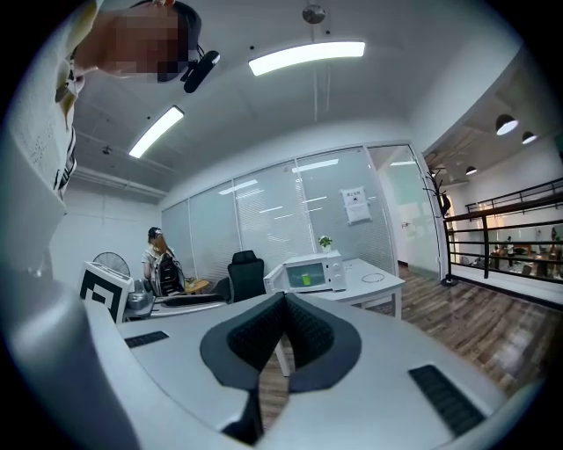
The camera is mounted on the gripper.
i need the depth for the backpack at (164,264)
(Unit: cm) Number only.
109

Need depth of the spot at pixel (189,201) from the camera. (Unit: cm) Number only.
242

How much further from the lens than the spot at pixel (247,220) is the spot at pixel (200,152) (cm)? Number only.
35

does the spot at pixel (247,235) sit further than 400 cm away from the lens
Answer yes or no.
no

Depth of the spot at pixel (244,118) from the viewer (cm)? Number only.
218

